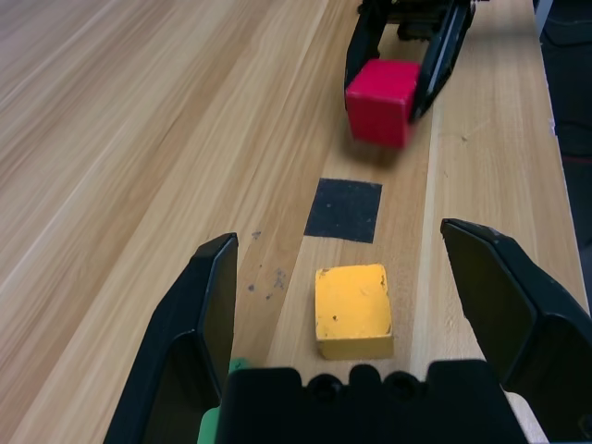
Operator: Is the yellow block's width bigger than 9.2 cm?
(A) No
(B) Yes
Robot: (A)
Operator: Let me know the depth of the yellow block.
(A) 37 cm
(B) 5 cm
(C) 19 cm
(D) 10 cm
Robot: (C)
